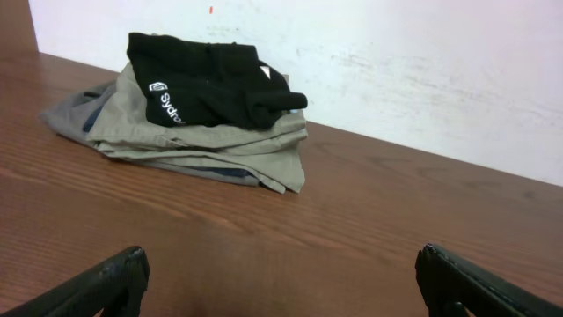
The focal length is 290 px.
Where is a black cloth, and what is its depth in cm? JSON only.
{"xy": [206, 84], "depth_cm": 37.8}
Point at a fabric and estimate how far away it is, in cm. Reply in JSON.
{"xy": [67, 118], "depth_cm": 36.9}
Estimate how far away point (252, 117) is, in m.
0.363
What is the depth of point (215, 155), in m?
0.369
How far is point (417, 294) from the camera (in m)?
0.307
